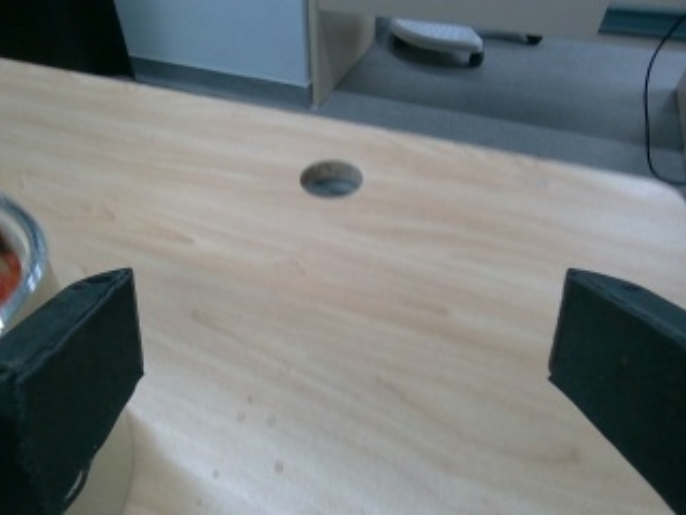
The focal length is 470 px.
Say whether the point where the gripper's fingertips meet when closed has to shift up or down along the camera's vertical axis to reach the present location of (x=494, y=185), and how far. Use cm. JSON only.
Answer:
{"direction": "up", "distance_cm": 6.2}

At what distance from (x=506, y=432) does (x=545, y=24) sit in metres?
1.308

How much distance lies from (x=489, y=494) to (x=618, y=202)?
0.243 metres

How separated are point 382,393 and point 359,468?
41 millimetres

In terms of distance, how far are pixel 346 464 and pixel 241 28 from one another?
5.242 feet

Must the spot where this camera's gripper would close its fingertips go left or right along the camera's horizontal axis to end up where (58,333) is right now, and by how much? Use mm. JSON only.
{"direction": "left", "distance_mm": 41}

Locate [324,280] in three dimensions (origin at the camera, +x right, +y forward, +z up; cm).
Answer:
(-1.2, 29.8, -1.4)

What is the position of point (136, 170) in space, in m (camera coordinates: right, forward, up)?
(-0.175, 0.380, 0.073)

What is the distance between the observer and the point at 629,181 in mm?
370

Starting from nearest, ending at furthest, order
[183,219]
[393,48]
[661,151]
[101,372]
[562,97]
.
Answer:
[101,372] < [183,219] < [661,151] < [562,97] < [393,48]

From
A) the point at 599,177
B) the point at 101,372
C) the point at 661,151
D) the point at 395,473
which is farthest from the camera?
the point at 661,151

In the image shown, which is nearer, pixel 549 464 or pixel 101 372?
pixel 101 372

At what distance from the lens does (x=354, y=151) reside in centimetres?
40.0

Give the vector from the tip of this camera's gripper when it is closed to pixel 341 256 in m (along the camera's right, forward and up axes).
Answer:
(-0.001, 0.200, 0.007)

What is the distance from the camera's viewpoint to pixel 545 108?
1623 millimetres

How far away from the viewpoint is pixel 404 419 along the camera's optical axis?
0.235 meters

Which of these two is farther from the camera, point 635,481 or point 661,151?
point 661,151

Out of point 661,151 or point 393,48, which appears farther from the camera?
point 393,48

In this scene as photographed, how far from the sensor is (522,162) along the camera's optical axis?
38.8 centimetres

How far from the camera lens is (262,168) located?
0.382 metres

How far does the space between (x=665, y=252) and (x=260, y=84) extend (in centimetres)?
154.3

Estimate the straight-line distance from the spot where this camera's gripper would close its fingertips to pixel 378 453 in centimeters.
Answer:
14.1

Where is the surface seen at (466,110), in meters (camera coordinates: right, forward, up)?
(0.415, 1.617, 0.499)

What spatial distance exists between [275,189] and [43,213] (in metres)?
0.181

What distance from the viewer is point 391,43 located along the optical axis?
78.82 inches

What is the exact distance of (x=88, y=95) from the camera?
47.2cm

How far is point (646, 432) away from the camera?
0.076 meters
